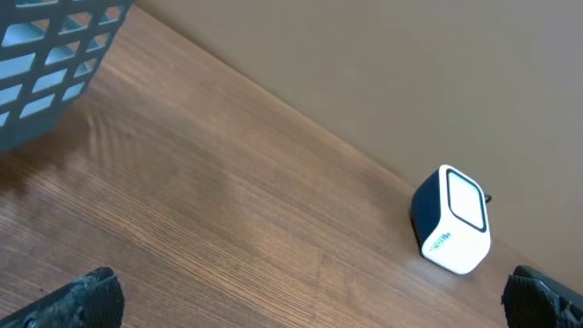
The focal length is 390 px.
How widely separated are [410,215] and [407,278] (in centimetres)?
14.7

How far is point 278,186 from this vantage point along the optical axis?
0.442m

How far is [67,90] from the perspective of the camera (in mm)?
281

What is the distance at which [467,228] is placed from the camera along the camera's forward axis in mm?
490

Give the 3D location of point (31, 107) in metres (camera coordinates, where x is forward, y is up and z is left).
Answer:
(0.257, 0.036, 0.167)

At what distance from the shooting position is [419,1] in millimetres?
520

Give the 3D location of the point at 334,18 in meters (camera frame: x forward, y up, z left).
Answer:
(0.551, 0.211, -0.063)

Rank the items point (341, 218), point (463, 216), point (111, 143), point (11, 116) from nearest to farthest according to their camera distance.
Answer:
point (11, 116) → point (111, 143) → point (341, 218) → point (463, 216)

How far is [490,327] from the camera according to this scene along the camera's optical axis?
0.466 m

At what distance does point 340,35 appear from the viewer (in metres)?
0.562

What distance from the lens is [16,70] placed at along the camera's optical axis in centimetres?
21.2

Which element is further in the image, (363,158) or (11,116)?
(363,158)

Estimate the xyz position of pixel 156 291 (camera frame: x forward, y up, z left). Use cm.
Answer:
(27.0, -8.6, 9.1)

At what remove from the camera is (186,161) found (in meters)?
0.387

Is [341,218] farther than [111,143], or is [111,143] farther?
[341,218]

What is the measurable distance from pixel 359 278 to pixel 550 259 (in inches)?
20.44

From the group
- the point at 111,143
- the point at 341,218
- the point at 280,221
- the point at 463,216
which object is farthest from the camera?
the point at 463,216

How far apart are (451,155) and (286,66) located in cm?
30.7

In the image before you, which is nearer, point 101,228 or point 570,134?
point 101,228

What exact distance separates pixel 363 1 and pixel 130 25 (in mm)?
322

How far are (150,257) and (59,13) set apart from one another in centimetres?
16.8

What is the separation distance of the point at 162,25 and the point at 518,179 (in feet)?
2.042

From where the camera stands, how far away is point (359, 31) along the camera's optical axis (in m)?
0.554
